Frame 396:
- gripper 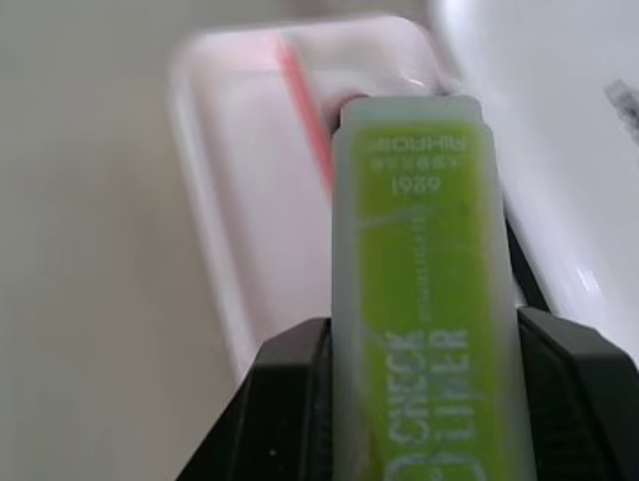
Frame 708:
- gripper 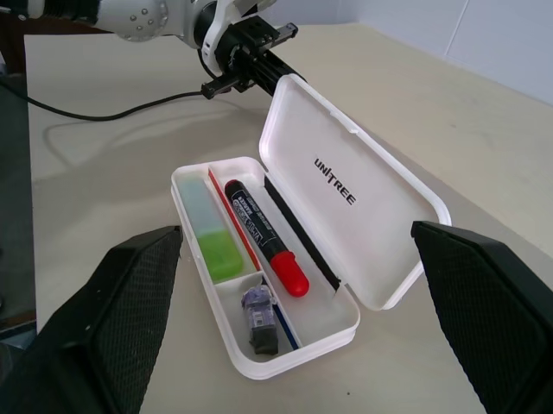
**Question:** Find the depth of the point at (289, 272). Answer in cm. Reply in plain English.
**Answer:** Somewhere near 24.0 cm.

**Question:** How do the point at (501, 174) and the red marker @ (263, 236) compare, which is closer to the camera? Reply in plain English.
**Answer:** Pretty sure it's the red marker @ (263, 236).

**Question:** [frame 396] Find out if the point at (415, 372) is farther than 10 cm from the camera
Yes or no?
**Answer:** No.

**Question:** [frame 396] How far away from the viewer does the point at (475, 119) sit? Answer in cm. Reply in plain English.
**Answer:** 10.4 cm.

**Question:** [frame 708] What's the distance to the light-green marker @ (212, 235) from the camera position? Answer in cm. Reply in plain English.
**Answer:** The depth is 25.9 cm.

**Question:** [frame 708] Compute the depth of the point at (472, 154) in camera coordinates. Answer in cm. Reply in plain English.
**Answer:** 43.2 cm from the camera.

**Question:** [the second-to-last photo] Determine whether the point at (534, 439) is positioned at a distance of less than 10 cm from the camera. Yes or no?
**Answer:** Yes.

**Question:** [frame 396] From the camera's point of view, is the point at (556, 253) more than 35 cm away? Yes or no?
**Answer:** No.

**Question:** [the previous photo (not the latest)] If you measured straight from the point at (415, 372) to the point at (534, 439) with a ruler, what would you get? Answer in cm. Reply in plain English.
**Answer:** Approximately 1.5 cm.

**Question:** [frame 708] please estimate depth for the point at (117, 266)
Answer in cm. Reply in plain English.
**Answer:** Around 7.0 cm.

